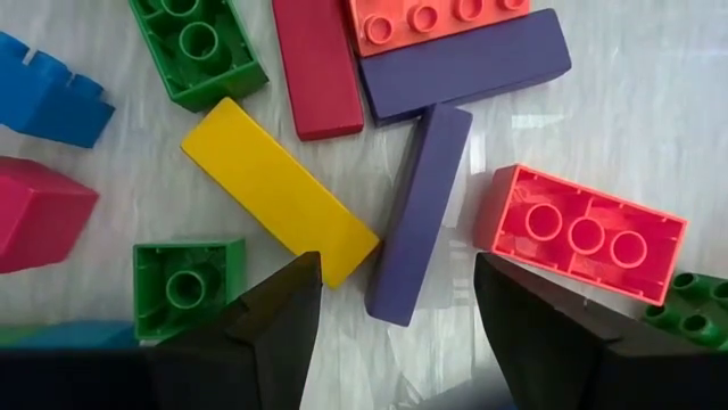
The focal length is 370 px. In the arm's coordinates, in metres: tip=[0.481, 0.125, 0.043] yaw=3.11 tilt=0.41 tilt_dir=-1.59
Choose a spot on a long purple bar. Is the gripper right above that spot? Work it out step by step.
Long purple bar: pixel (471, 66)
Spot straight below the gripper: (393, 262)
Offset right in the picture ≈ 0.030 m
Offset up in the picture ≈ 0.071 m
Picture right, in the arm's axes = (cos(yaw), sin(yaw)) = (cos(3.11), sin(3.11)) = (-1.000, 0.032)
Picture up, in the arm's axes = (-sin(yaw), cos(yaw)) = (-0.032, -1.000)
Move = offset right * picture right + offset up * picture up = 0.030 * (-1.000, 0.032) + 0.071 * (-0.032, -1.000) = (-0.032, -0.070) m
New position = tip + move = (0.481, 0.125) + (-0.032, -0.070) = (0.449, 0.055) m
Distance to move = sqrt((-0.032)^2 + (-0.070)^2) = 0.077 m
Lined up (within 0.02 m)? 0.077 >= 0.02, so no
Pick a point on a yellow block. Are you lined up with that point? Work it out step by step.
Yellow block: pixel (231, 147)
Spot straight below the gripper: (393, 262)
Offset right in the picture ≈ -0.057 m
Offset up in the picture ≈ 0.041 m
Picture right, in the arm's axes = (cos(yaw), sin(yaw)) = (cos(3.11), sin(3.11)) = (-1.000, 0.032)
Picture up, in the arm's axes = (-sin(yaw), cos(yaw)) = (-0.032, -1.000)
Move = offset right * picture right + offset up * picture up = -0.057 * (-1.000, 0.032) + 0.041 * (-0.032, -1.000) = (0.056, -0.043) m
New position = tip + move = (0.481, 0.125) + (0.056, -0.043) = (0.537, 0.082) m
Distance to move = sqrt(0.056^2 + (-0.043)^2) = 0.071 m
Lined up (within 0.02 m)? 0.071 >= 0.02, so no
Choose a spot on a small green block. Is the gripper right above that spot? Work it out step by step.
Small green block: pixel (193, 30)
Spot straight below the gripper: (393, 262)
Offset right in the picture ≈ -0.068 m
Offset up in the picture ≈ 0.079 m
Picture right, in the arm's axes = (cos(yaw), sin(yaw)) = (cos(3.11), sin(3.11)) = (-1.000, 0.032)
Picture up, in the arm's axes = (-sin(yaw), cos(yaw)) = (-0.032, -1.000)
Move = offset right * picture right + offset up * picture up = -0.068 * (-1.000, 0.032) + 0.079 * (-0.032, -1.000) = (0.065, -0.081) m
New position = tip + move = (0.481, 0.125) + (0.065, -0.081) = (0.546, 0.044) m
Distance to move = sqrt(0.065^2 + (-0.081)^2) = 0.104 m
Lined up (within 0.02 m)? 0.104 >= 0.02, so no
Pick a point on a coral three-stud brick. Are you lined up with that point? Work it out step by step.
Coral three-stud brick: pixel (570, 229)
Spot straight below the gripper: (393, 262)
Offset right in the picture ≈ 0.063 m
Offset up in the picture ≈ 0.012 m
Picture right, in the arm's axes = (cos(yaw), sin(yaw)) = (cos(3.11), sin(3.11)) = (-1.000, 0.032)
Picture up, in the arm's axes = (-sin(yaw), cos(yaw)) = (-0.032, -1.000)
Move = offset right * picture right + offset up * picture up = 0.063 * (-1.000, 0.032) + 0.012 * (-0.032, -1.000) = (-0.063, -0.010) m
New position = tip + move = (0.481, 0.125) + (-0.063, -0.010) = (0.418, 0.115) m
Distance to move = sqrt((-0.063)^2 + (-0.010)^2) = 0.064 m
Lined up (within 0.02 m)? 0.064 >= 0.02, so no
